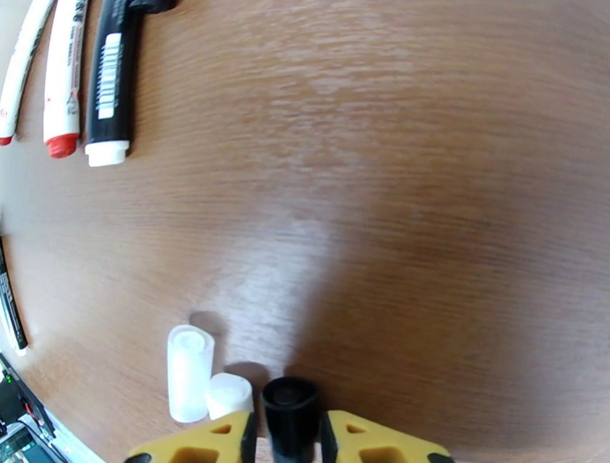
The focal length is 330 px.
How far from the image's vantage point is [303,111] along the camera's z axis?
0.245 feet

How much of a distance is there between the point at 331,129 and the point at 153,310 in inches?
3.50

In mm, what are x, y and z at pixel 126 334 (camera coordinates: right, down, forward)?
(-77, 44, 121)

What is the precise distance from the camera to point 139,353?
120 millimetres

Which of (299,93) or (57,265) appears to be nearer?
(299,93)

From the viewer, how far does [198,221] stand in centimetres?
9.3

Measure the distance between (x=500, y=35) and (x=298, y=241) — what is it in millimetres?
74

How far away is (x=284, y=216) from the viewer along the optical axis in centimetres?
8.2

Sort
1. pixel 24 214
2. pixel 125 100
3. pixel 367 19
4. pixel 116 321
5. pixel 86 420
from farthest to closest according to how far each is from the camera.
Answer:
pixel 86 420
pixel 24 214
pixel 116 321
pixel 125 100
pixel 367 19

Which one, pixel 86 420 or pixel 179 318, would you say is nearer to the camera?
pixel 179 318

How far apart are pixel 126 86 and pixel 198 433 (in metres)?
0.10

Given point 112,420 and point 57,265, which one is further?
point 112,420

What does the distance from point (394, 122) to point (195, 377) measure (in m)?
0.10

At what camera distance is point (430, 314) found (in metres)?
0.07

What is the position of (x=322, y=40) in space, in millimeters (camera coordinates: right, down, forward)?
(4, -46, 69)

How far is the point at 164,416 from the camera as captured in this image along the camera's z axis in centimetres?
12.8

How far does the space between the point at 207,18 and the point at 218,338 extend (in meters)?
0.10

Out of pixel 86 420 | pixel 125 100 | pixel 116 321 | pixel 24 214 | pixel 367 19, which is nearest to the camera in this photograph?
pixel 367 19

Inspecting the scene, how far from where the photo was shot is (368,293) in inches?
3.10

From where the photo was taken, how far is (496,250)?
0.07 metres

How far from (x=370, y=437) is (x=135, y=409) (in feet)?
0.45

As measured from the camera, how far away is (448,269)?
0.07m

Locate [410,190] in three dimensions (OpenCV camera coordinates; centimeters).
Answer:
(2.3, -0.9, 7.0)
